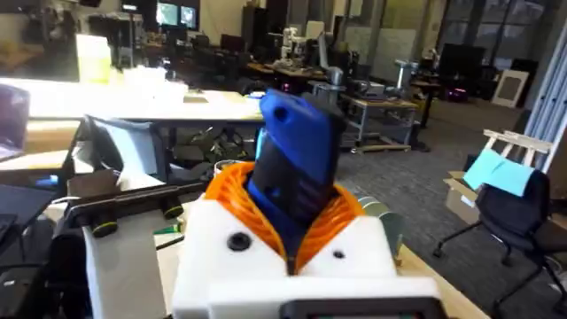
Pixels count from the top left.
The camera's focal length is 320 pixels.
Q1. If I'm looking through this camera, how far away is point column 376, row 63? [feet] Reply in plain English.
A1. 20.1 ft.

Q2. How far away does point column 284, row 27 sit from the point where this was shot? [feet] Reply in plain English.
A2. Point column 284, row 27 sits about 20.3 ft away.

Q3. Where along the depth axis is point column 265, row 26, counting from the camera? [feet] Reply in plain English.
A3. 20.6 ft from the camera.

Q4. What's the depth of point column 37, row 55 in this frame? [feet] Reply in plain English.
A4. Depth: 11.6 ft.

